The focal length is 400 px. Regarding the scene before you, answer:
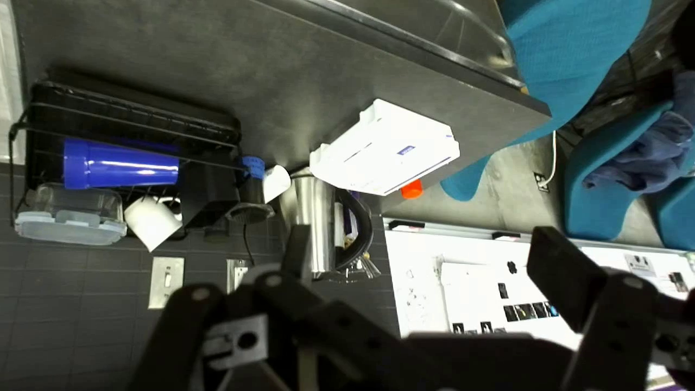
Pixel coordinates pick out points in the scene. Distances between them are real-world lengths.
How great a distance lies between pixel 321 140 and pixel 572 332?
1.539 meters

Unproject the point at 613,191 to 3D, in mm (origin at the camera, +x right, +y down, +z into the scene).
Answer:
(1580, -29, 2383)

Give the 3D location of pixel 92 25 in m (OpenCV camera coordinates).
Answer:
(-0.325, -0.217, 0.506)

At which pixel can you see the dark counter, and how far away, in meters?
(272, 65), 0.602 meters

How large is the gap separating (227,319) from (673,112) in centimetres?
272.5

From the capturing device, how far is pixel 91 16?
0.495 meters

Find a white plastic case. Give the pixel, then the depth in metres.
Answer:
[391, 149], 0.790 metres

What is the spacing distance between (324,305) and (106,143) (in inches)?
23.86

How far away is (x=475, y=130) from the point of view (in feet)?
2.792

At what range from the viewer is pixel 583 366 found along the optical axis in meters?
0.075

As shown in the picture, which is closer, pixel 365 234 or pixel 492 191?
pixel 365 234

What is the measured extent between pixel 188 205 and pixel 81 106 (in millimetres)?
226

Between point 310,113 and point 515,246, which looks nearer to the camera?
point 310,113

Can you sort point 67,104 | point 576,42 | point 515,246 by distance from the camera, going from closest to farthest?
point 67,104 < point 576,42 < point 515,246

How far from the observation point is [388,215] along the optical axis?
1.562 m

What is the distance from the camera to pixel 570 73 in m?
1.475

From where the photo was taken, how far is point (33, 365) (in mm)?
737

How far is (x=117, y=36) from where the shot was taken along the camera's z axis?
0.526 meters

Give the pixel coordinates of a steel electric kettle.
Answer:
[317,222]

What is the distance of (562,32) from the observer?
1.270 m
